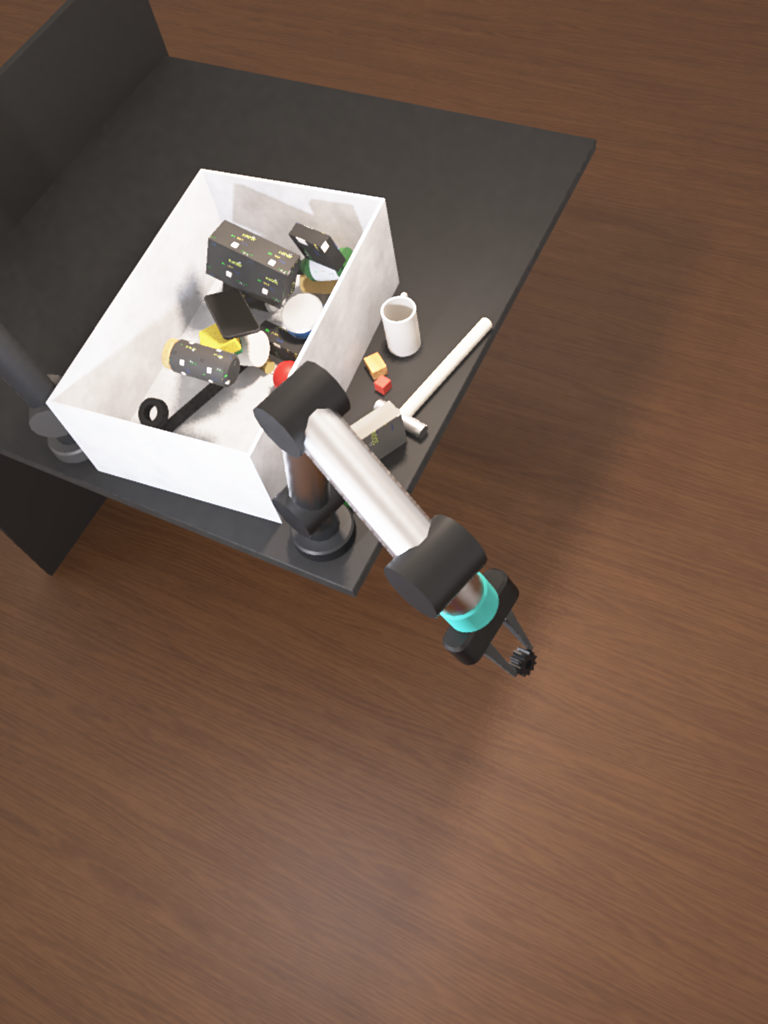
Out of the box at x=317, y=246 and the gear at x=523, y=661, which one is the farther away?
The box.
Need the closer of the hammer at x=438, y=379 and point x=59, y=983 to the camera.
The hammer at x=438, y=379.
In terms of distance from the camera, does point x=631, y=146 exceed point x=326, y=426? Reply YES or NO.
YES.
